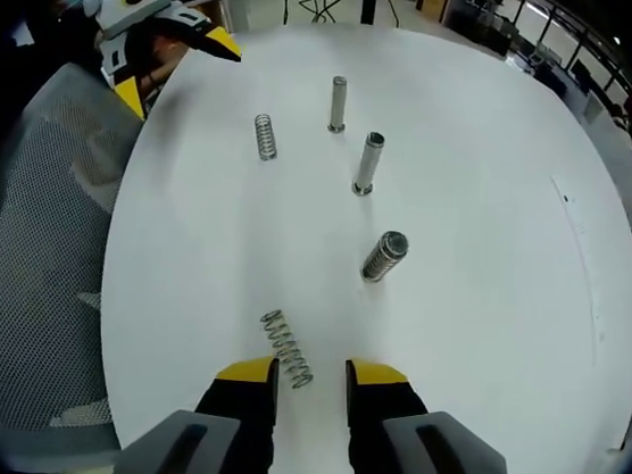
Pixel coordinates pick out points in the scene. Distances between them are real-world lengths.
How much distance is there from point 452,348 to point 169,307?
0.21 metres

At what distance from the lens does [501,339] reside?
5.62 inches

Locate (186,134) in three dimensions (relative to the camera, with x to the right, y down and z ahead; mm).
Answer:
(-142, -118, 226)

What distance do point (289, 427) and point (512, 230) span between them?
26.0 cm

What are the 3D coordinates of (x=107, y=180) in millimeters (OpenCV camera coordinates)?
(-246, -75, 202)

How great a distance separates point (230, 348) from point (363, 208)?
0.14m

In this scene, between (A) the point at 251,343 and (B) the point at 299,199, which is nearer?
(A) the point at 251,343

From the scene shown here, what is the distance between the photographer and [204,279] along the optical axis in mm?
163

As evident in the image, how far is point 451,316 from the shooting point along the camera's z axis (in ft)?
0.50

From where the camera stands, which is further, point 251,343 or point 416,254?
point 416,254

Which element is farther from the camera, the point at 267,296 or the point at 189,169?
the point at 189,169

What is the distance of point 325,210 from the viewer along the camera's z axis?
0.18 metres

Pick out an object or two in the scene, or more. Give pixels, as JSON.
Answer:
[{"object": "mesh chair", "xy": [36, 239]}]

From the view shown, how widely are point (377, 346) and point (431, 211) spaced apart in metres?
0.12

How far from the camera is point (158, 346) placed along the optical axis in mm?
141

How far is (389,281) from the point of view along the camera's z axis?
0.16 metres

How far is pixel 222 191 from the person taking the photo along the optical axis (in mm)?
193

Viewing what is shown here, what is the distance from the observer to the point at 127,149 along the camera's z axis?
0.743 feet
